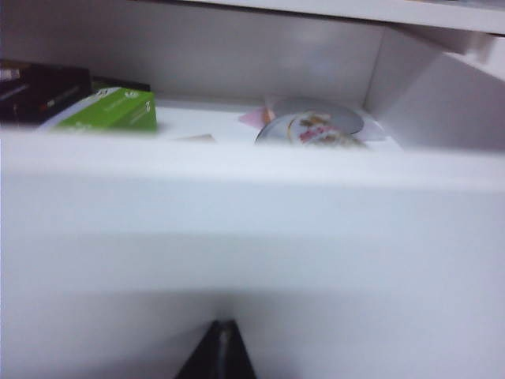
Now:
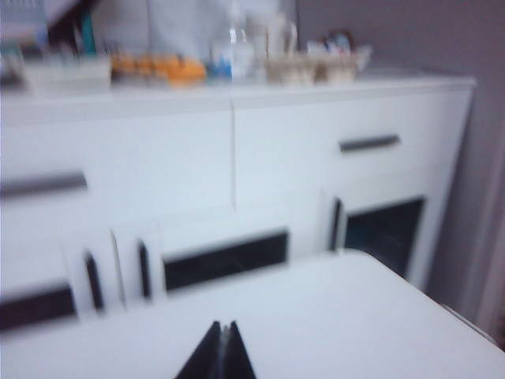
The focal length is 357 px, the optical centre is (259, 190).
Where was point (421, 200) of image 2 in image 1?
out of view
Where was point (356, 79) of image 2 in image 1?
out of view
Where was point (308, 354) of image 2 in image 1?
out of view
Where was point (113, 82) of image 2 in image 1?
out of view
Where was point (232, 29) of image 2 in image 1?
out of view
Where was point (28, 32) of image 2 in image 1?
out of view
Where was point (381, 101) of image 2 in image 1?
out of view
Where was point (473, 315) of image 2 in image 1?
out of view
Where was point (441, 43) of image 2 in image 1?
out of view
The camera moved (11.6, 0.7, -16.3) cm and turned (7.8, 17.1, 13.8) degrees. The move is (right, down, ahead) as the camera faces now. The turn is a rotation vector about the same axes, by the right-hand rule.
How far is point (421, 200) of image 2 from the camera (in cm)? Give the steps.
In image 1: out of view, so can't triangulate
Depth ≈ 88.8 cm
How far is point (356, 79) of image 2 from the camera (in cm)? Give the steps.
In image 1: out of view, so can't triangulate
Depth ≈ 71.0 cm
